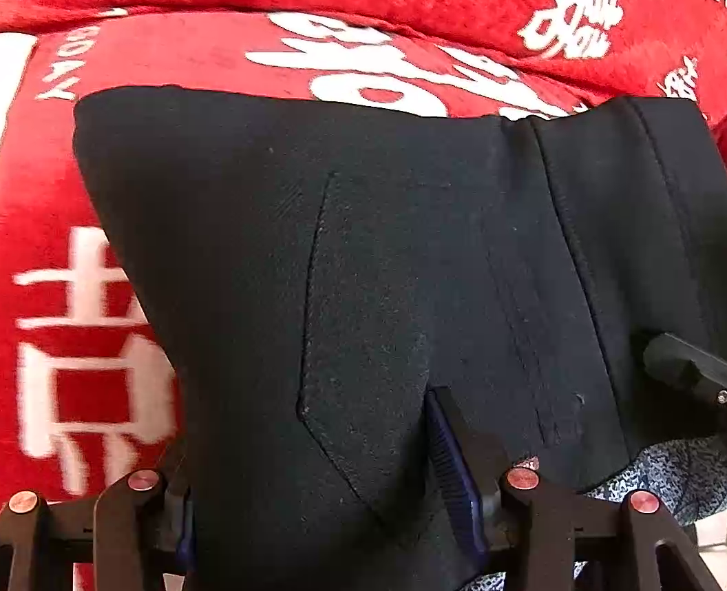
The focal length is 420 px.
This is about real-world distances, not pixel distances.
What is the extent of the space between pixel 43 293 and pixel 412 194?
179mm

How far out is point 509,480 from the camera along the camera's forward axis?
0.263 ft

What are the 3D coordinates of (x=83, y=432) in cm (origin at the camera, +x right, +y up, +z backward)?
(-12.1, -6.1, -15.0)

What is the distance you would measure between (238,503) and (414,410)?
5.3 cm

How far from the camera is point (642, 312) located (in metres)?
0.153

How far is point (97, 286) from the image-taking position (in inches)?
7.00

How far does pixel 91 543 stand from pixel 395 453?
0.256 feet

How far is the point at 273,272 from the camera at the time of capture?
0.111m

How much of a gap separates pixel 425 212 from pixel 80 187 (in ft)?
0.637

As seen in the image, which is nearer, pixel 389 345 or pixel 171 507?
pixel 171 507

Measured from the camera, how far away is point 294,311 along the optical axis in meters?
0.110

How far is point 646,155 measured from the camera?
14.5cm

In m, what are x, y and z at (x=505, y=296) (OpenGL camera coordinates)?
(0.049, -0.001, -0.141)

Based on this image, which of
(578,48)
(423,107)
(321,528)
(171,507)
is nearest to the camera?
(171,507)

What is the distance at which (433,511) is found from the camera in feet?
0.355

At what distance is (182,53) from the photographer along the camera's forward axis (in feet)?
0.931

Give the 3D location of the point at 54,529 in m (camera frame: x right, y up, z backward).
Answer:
(-0.061, -0.048, -0.060)

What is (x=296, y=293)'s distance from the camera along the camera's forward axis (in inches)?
4.40

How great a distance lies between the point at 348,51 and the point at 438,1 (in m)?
0.129

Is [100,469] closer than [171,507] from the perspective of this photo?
No

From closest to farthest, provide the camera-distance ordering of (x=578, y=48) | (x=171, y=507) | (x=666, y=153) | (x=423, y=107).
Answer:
(x=171, y=507), (x=666, y=153), (x=423, y=107), (x=578, y=48)
